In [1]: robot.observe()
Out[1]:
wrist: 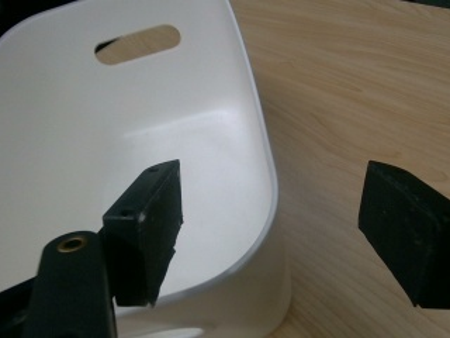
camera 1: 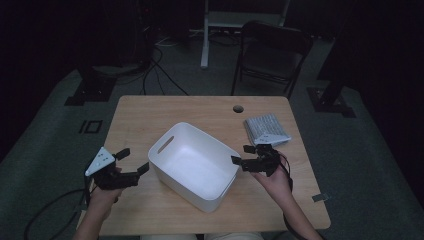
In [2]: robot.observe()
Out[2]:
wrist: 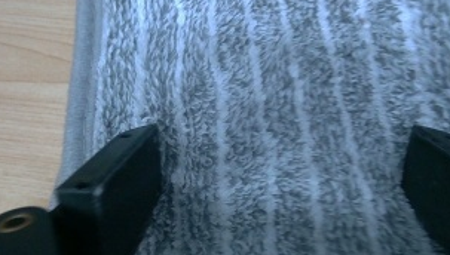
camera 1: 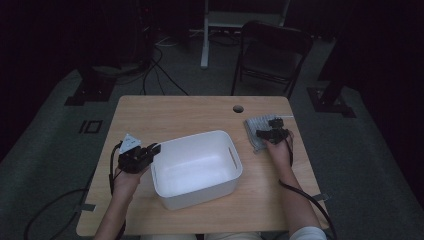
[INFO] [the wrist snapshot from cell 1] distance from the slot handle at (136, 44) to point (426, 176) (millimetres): 469
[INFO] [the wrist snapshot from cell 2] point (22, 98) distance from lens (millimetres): 142
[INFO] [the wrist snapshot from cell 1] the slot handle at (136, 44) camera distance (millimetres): 518
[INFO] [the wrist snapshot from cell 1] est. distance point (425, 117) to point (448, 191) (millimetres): 84
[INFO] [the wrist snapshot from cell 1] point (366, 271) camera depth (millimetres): 218
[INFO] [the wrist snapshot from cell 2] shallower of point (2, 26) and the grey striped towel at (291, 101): grey striped towel at (291, 101)
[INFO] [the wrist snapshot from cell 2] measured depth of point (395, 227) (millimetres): 75
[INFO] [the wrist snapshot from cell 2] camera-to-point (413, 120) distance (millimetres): 87
